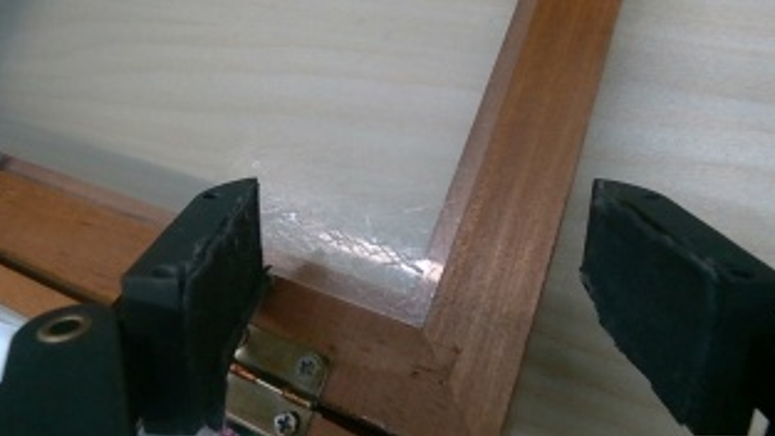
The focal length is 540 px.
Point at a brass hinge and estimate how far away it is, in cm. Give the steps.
Position in the image: (278, 372)
Opposite edges: (255, 432), (291, 343)
Span in the image = √((291 - 255)² + (432 - 343)²) = 96 px
True span ≈ 1.6 cm
Distance from the camera = focal length · true span / span in the image = 540 · 1.6 / 96 = 9.0 cm
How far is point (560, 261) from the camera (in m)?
0.137
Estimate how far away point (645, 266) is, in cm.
7.7
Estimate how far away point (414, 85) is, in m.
0.164
